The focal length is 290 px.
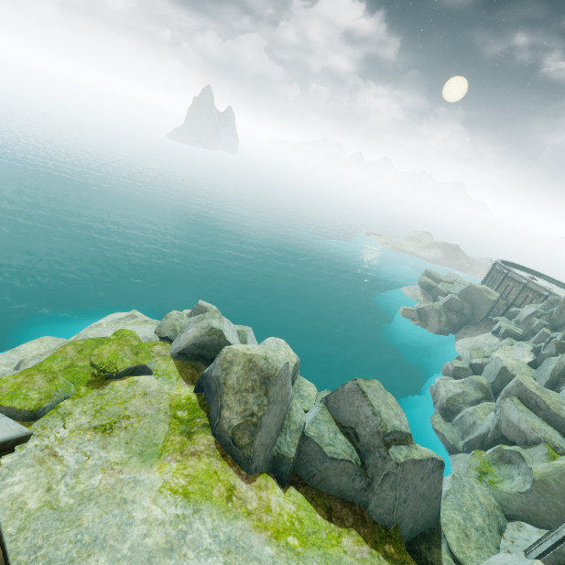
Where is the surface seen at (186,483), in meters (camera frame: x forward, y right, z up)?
(11.30, -3.67, -7.70)

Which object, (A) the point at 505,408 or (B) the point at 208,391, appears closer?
(B) the point at 208,391

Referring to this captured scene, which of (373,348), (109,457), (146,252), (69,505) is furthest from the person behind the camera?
(146,252)

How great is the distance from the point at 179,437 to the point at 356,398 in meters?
9.54

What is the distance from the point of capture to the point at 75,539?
9.16 meters

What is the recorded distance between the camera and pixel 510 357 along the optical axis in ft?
111

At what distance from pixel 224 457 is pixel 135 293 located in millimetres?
34532

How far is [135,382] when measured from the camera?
1528 centimetres

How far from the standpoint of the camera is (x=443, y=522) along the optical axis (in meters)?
16.5

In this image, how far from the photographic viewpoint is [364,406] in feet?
53.8

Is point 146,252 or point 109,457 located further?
point 146,252

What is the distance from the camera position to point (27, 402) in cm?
1219

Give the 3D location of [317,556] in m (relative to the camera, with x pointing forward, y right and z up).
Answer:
(11.78, 1.39, -10.92)

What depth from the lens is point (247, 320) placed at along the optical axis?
46421 millimetres

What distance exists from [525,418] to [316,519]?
16.9 meters

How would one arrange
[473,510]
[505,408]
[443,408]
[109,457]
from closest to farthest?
1. [109,457]
2. [473,510]
3. [505,408]
4. [443,408]

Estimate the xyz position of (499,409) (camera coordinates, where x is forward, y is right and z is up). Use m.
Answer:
(23.05, 17.09, -10.04)

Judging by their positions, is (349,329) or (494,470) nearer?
(494,470)

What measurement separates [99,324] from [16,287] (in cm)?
2500

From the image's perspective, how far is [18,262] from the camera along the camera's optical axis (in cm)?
4463

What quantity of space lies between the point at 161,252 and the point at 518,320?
215 feet

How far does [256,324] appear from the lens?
47.5 m

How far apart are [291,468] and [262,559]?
469 centimetres
